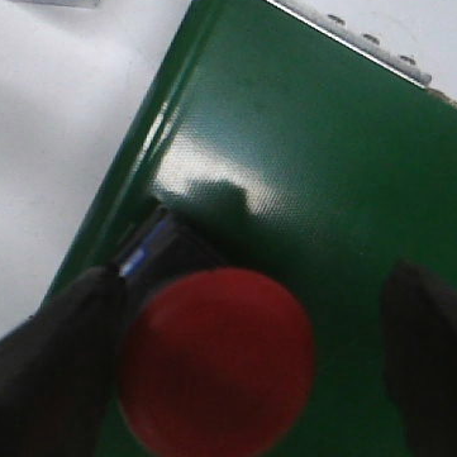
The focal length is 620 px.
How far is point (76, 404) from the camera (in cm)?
9.6
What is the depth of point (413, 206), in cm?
20.4
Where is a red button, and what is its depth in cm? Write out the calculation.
Position in the image: (215, 376)
Edges: (119, 367), (313, 367)
Apparent size = 313 − 119 = 194 px
Physical size ≈ 3.6 cm
Distance = focal length × physical size / apparent size = 620 × 3.6 / 194 = 11.5 cm
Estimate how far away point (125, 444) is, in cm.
18.7
